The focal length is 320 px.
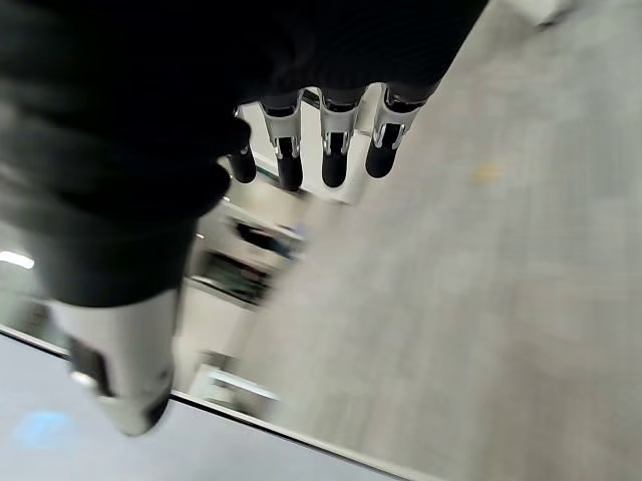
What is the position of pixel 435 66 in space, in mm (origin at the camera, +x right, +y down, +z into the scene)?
(29, -42, 71)

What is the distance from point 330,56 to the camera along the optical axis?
0.064m

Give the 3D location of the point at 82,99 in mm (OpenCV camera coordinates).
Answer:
(-36, -25, 52)

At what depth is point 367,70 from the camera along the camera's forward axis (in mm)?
69

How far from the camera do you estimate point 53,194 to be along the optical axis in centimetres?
7.8

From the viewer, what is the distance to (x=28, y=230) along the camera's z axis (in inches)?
3.45

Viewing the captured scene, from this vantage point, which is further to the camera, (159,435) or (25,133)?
(159,435)

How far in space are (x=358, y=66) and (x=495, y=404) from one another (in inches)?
45.11

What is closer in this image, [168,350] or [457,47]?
[457,47]

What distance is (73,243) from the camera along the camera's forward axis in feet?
0.297

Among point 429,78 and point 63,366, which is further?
point 63,366

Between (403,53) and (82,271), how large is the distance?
10.9cm

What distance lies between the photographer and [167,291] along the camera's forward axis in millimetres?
127

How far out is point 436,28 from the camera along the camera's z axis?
0.062 meters

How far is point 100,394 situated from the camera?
0.179 m

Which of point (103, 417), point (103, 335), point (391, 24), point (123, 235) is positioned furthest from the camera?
point (103, 417)

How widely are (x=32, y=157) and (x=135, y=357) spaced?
11.1 cm

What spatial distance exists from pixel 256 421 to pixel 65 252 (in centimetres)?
54.2

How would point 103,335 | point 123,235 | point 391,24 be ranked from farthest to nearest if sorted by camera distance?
1. point 103,335
2. point 123,235
3. point 391,24

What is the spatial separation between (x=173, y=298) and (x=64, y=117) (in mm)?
87

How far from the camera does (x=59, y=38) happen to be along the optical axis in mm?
43

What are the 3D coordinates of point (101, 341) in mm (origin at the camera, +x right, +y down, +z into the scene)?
(-87, 37, 137)

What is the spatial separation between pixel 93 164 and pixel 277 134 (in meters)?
0.082
